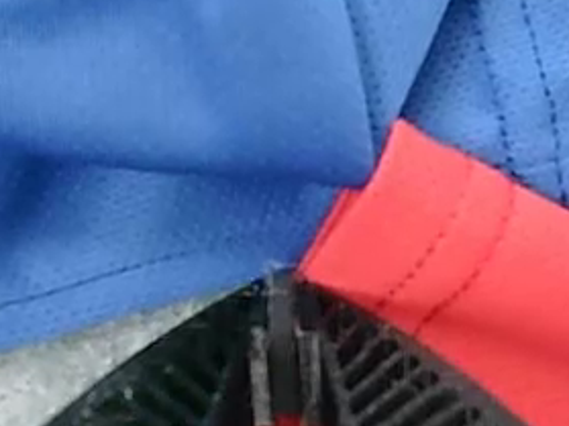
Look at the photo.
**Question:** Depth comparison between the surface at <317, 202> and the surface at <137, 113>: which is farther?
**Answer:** surface at <317, 202>

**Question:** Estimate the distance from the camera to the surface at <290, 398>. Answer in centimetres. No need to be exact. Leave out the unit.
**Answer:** 12

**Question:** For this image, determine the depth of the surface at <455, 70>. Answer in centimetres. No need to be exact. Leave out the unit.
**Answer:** 12

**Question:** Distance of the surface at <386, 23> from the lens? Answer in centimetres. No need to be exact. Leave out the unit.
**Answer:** 11

